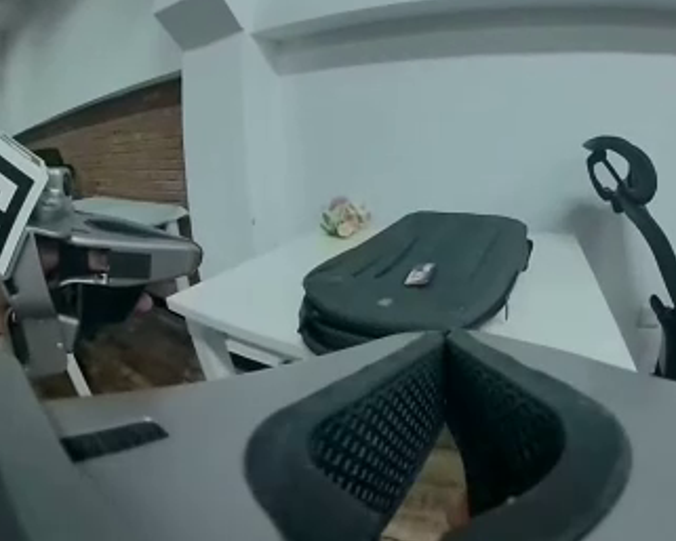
Would you say the spot at <228, 186> lies more than 200cm from where the camera is?
Answer:
no
Which has the lower depth value, the spot at <618, 38> or the spot at <177, 34>? Answer in a sentence.
Answer:
The spot at <618, 38> is the nearer one.
distance from camera to the spot at <300, 245>? I need it in cm. Tell me briefly.
Answer:
Maybe 93.1cm.
